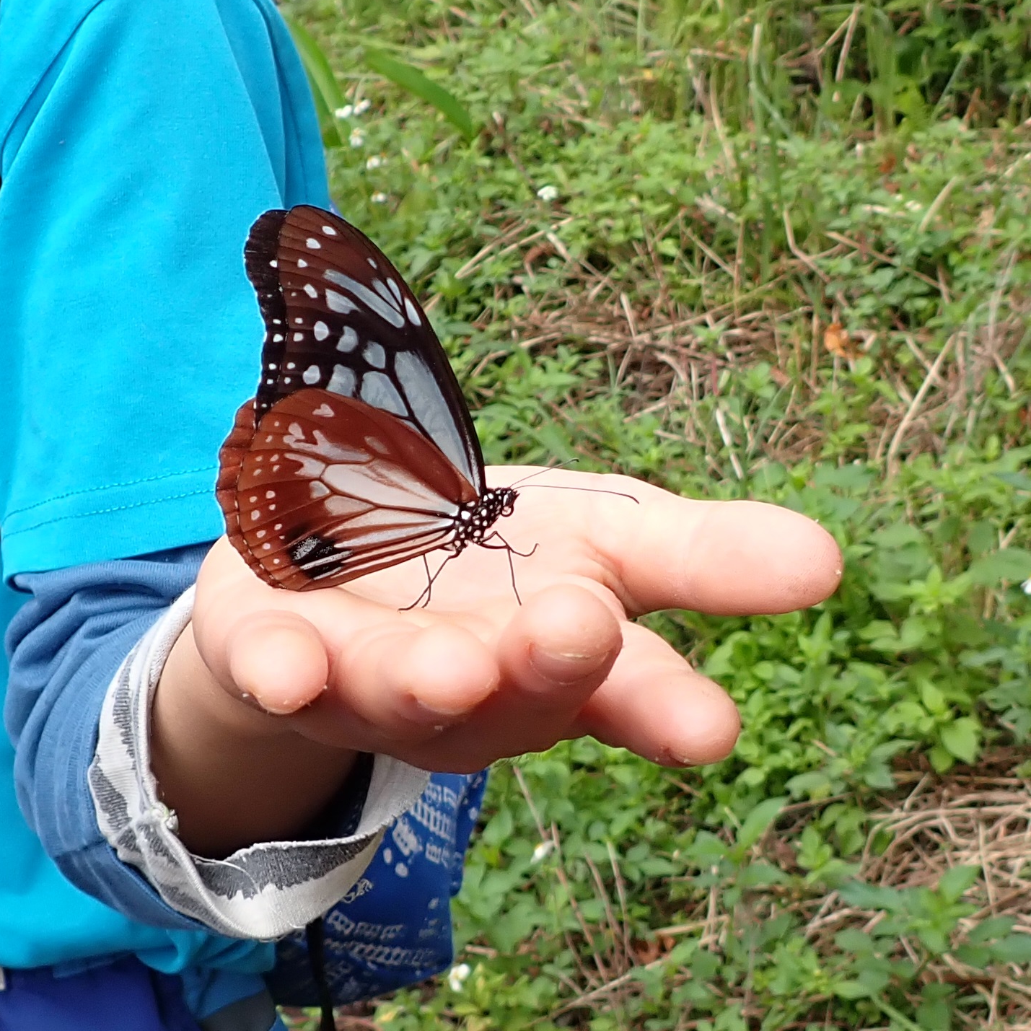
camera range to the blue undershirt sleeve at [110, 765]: 18 inches
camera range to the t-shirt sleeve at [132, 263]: 19 inches
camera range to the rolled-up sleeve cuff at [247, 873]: 18 inches
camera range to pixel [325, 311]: 19 inches
